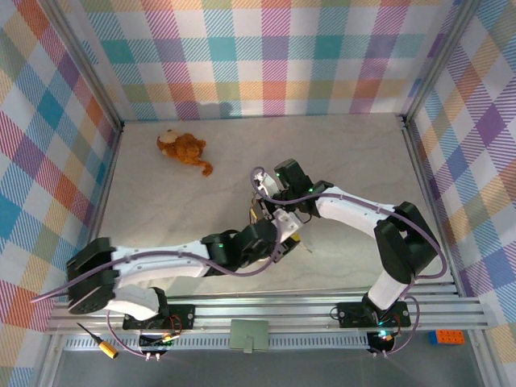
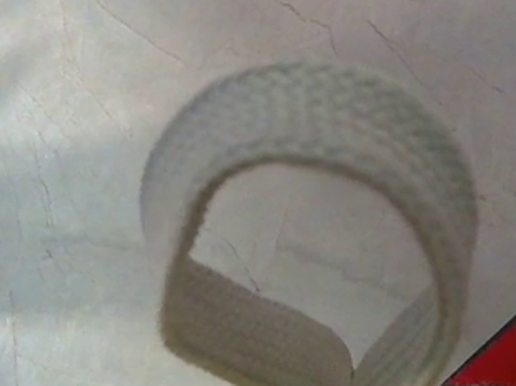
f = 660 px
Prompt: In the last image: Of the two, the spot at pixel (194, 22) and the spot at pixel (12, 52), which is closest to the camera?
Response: the spot at pixel (194, 22)

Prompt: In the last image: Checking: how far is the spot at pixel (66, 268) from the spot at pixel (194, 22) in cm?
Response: 12.4 cm

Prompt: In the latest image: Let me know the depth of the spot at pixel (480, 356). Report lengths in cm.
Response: 16.5 cm

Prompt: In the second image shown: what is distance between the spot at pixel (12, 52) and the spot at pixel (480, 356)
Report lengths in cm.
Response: 30.2 cm

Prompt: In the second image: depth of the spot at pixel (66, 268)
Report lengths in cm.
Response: 30.6 cm

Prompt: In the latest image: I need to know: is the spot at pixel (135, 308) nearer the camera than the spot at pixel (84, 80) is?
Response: yes

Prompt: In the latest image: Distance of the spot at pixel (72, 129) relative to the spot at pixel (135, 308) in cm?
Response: 10.0 cm

